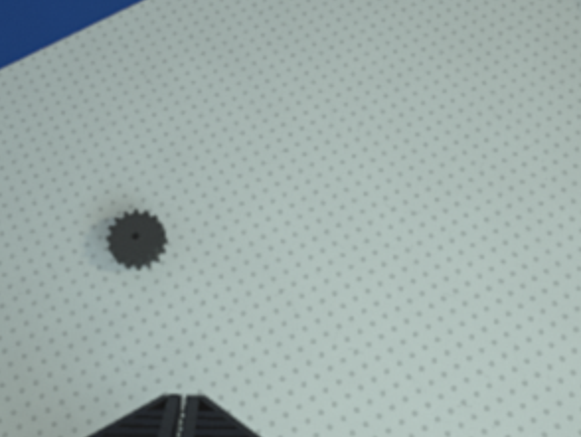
What's the as-the-crow-flies distance from pixel 186,358 to the gear @ 137,240? Reply in plain English. About 0.094 metres.
Tell me the distance from the camera to the gear @ 137,240. Reply in plain English. Depth: 0.461 metres.
Along the viewing direction, how far away is pixel 186,358? Reply in plain English. Close to 0.445 metres.
Tell me how far into the scene pixel 423,135 sits, measured from the camera. Reply in plain English. It's about 0.520 metres away.
Looking at this photo, what's the depth of pixel 321,293? Reply in plain English. Somewhere near 0.467 metres.
Looking at this photo, what's the depth of pixel 370,192? Reply in plain English. It's 0.499 metres away.
How far does the camera sit from pixel 469,176? Reply in plain English. I'd estimate 0.506 metres.
